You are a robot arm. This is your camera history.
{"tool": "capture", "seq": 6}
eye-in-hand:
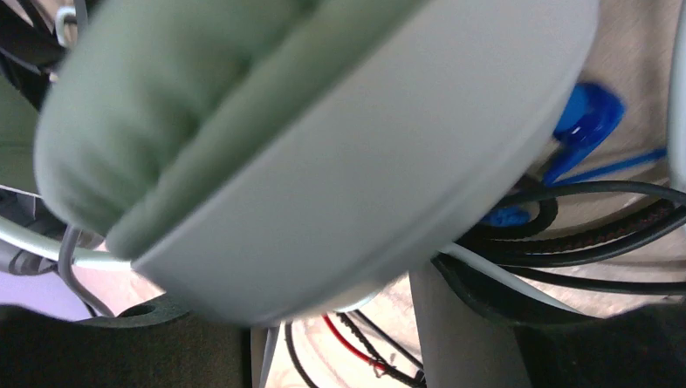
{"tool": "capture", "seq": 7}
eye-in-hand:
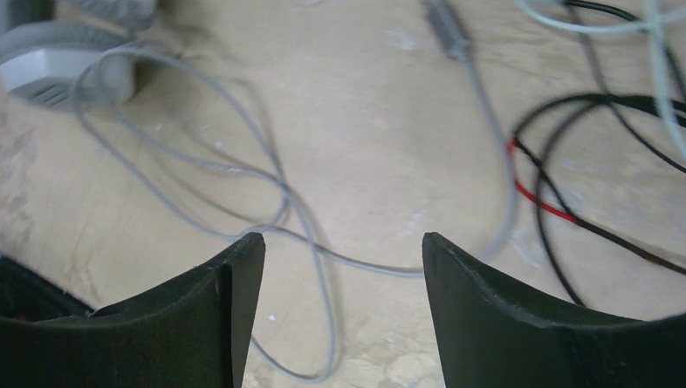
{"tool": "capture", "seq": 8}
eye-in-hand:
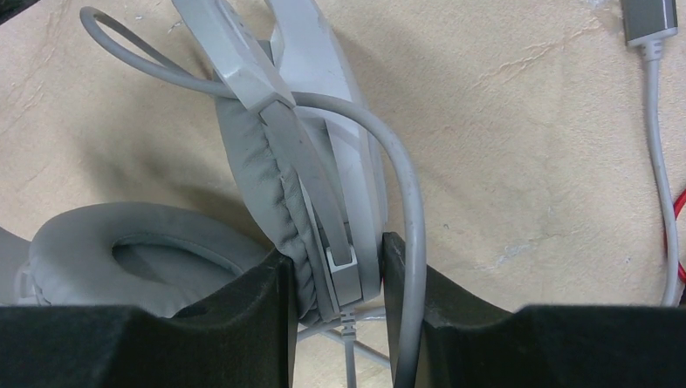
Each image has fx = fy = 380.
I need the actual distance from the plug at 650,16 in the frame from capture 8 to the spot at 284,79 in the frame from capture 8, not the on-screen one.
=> Approximately 16.6 centimetres.
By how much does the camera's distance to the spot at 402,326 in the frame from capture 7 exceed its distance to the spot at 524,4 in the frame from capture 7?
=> 5.6 centimetres behind.
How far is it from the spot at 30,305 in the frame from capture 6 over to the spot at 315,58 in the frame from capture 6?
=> Estimated: 89.2 centimetres.
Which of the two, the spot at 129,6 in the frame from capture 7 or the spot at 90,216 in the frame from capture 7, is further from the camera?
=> The spot at 90,216 in the frame from capture 7, by depth.
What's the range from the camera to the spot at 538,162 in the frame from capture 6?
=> 11.2 centimetres from the camera.
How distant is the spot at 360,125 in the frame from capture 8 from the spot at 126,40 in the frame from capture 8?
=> My estimate is 17.2 centimetres.
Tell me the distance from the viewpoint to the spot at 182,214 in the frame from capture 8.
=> The spot at 182,214 in the frame from capture 8 sits about 19.5 centimetres away.
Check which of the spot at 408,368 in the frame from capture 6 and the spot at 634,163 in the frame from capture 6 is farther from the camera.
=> The spot at 408,368 in the frame from capture 6 is more distant.
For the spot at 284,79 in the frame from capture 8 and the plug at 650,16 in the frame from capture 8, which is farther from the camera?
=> The plug at 650,16 in the frame from capture 8 is farther.
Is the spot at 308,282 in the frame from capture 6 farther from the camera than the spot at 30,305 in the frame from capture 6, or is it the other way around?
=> That's the spot at 30,305 in the frame from capture 6.
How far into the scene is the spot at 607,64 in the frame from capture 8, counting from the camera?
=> Roughly 17.8 centimetres.
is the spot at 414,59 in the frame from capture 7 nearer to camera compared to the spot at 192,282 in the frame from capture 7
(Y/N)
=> N.
